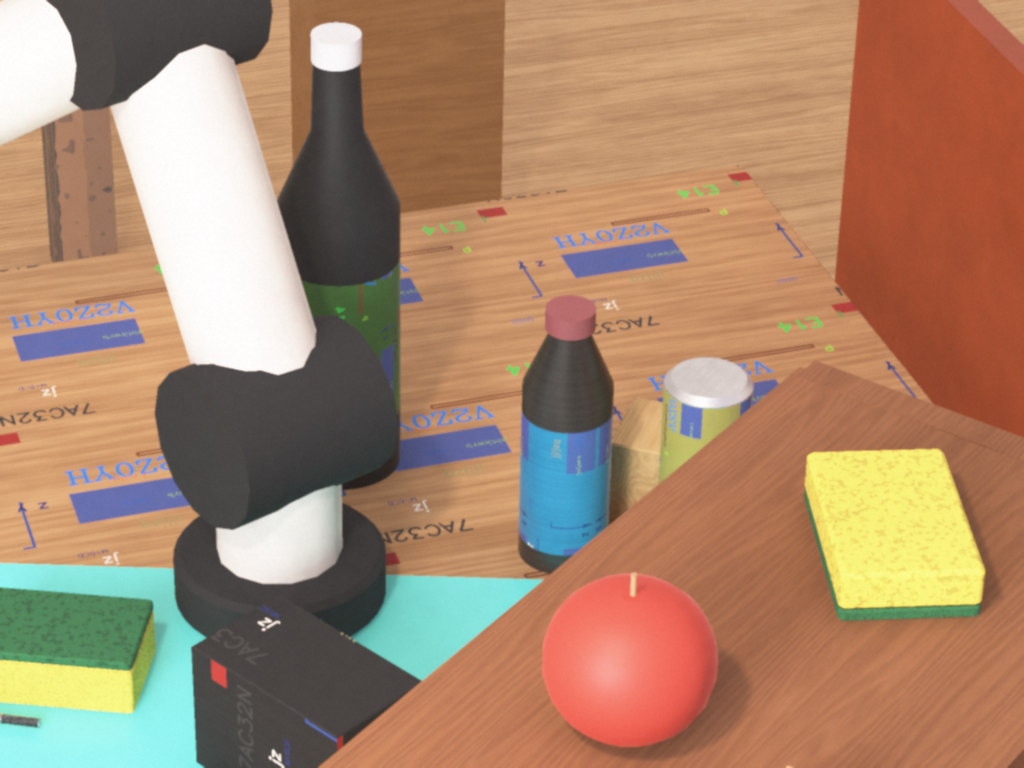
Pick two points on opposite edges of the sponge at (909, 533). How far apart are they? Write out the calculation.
Actual size ~ 6.9 cm
Opposite edges: (815, 537), (971, 532)
Size in the image = sqrt((971 - 815)**2 + (537 - 532)**2) = 156 px
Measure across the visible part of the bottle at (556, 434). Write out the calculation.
Actual size ~ 5.4 cm
Opposite edges: (521, 433), (611, 436)
Size in the image = sqrt((611 - 521)**2 + (436 - 433)**2) = 90 px
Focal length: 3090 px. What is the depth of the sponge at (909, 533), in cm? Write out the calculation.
Depth = focal length * actual size / size in the image = 3090 * 6.9 / 156 = 136.7 cm
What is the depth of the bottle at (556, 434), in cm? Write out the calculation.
Depth = focal length * actual size / size in the image = 3090 * 5.4 / 90 = 185.4 cm
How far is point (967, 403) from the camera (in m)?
2.227
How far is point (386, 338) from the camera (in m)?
1.913
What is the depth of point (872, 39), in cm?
229.0
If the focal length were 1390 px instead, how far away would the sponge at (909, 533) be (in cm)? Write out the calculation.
Depth = focal length * actual size / size in the image = 1390 * 6.9 / 156 = 61.5 cm
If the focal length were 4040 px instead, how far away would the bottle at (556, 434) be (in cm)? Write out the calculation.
Depth = focal length * actual size / size in the image = 4040 * 5.4 / 90 = 242.4 cm
